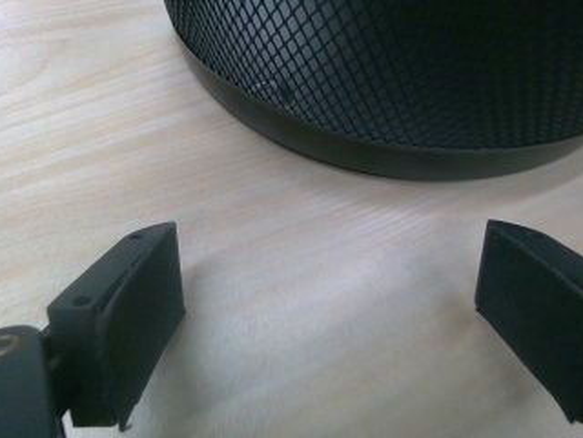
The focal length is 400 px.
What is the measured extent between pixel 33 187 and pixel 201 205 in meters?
0.053

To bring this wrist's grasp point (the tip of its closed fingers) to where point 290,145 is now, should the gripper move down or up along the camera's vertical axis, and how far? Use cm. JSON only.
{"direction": "up", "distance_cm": 3.2}

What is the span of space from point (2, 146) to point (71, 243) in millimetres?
47

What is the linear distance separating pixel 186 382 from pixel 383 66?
90mm

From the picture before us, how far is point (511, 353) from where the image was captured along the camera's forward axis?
10.8cm

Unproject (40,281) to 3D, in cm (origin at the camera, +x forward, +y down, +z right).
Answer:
(11.0, 1.8, -7.0)

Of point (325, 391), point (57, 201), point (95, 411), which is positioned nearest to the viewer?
point (95, 411)

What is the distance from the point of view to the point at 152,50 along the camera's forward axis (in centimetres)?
15.7

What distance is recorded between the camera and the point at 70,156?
13.1 centimetres

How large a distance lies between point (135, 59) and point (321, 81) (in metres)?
0.096

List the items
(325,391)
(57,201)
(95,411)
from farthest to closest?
(57,201), (325,391), (95,411)

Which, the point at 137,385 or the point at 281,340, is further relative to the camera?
the point at 281,340

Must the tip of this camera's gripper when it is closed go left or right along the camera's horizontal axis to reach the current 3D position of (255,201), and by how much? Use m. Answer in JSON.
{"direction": "left", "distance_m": 0.021}

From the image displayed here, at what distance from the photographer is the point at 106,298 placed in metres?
0.065

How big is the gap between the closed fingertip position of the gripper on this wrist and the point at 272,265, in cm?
1.7

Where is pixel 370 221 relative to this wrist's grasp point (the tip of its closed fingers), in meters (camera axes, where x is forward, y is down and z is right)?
(0.012, -0.007, 0.015)

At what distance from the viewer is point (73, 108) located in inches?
5.53

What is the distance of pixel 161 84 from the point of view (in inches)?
5.84

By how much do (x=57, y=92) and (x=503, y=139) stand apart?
0.485ft

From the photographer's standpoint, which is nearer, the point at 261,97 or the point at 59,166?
the point at 261,97

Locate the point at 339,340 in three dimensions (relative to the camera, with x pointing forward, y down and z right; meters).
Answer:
(0.107, 0.033, 0.013)

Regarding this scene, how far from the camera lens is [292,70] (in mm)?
93

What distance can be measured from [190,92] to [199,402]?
106 millimetres

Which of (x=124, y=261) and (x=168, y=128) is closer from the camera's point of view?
(x=124, y=261)

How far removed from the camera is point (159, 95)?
0.146m

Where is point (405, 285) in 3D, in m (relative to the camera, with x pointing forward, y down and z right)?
(0.116, 0.020, 0.033)

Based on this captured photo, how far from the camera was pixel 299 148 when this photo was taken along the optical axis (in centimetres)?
13.3
